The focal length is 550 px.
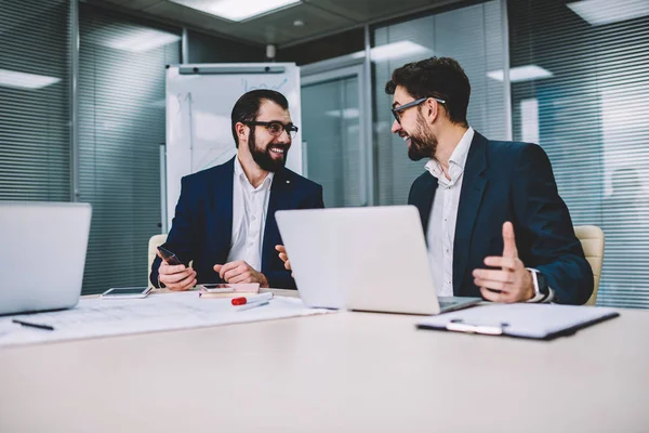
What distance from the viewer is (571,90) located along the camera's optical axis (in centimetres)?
391

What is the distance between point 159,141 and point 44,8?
1.30 m

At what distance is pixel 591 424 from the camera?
48 centimetres

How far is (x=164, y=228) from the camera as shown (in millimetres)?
4492

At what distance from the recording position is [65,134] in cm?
422

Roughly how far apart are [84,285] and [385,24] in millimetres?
3323

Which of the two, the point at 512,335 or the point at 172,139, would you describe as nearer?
the point at 512,335

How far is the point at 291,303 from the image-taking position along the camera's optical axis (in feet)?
4.47

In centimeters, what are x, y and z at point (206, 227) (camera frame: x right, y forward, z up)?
(-51, 238, -5)

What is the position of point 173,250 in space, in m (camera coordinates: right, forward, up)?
(-0.62, 2.26, -0.14)

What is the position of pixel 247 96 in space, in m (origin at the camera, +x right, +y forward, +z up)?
(-0.39, 2.75, 0.60)

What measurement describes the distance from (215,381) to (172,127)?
377 centimetres

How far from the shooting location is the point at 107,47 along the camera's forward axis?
4473 mm

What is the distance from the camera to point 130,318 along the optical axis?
1.16 metres

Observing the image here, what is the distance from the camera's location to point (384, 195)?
16.0ft

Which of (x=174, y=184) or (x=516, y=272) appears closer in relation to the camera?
(x=516, y=272)

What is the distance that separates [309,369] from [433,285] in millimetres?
430

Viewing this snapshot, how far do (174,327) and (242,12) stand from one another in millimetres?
4087

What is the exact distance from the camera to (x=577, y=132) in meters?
3.88

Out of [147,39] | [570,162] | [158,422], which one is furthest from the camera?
[147,39]

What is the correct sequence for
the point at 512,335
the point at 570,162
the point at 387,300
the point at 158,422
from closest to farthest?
the point at 158,422, the point at 512,335, the point at 387,300, the point at 570,162

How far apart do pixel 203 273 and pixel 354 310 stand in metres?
1.22

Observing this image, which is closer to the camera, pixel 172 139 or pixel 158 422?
pixel 158 422
